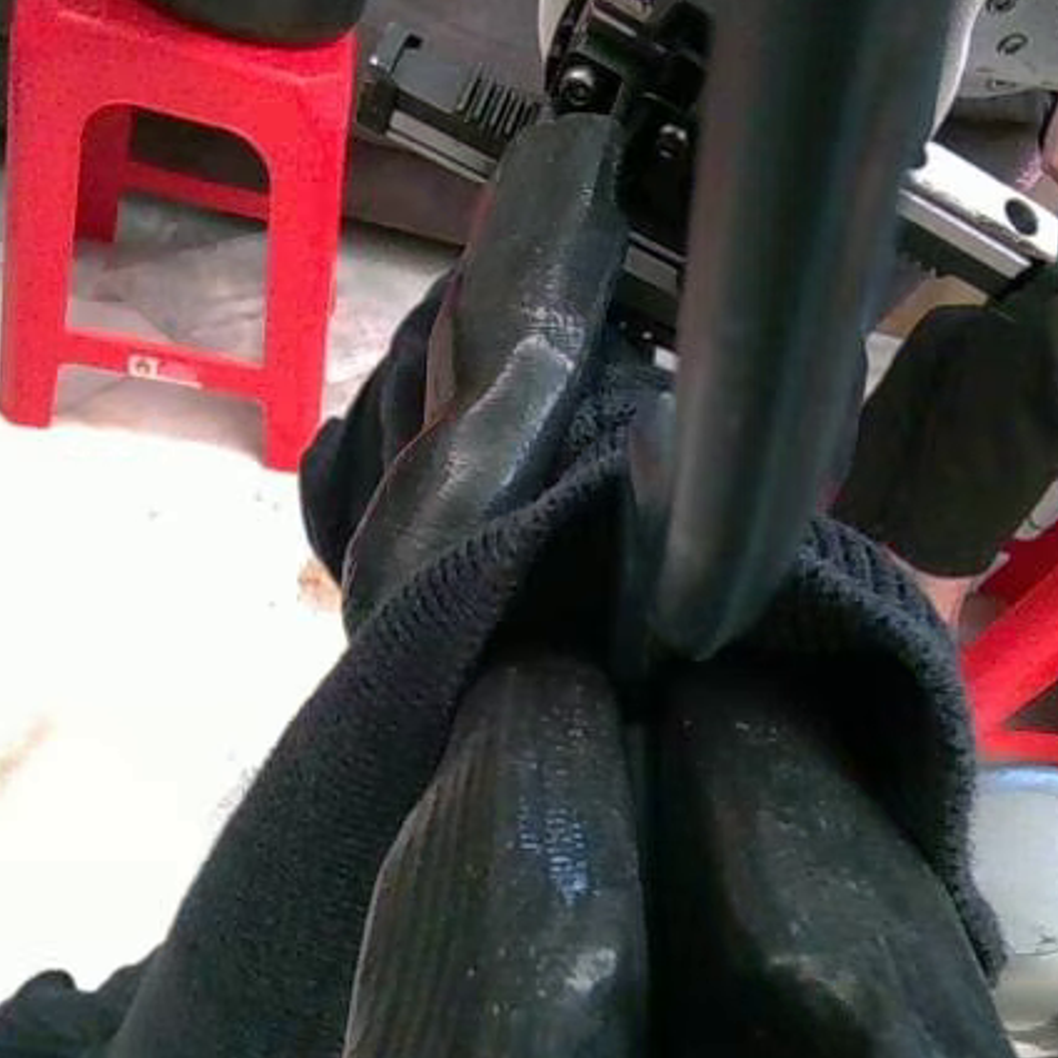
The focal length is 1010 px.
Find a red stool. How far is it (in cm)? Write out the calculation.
Pixel: (96, 56)
Opposite edges: (8, 208), (339, 238)
Size in pixels = sqrt((339 - 8)**2 + (238 - 208)**2) = 332 px
Physical size ~ 29.8 cm
Depth = focal length * physical size / size in pixels = 1010 * 29.8 / 332 = 90.7 cm
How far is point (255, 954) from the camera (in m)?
0.092
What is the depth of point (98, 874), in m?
0.833
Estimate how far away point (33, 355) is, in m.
1.014
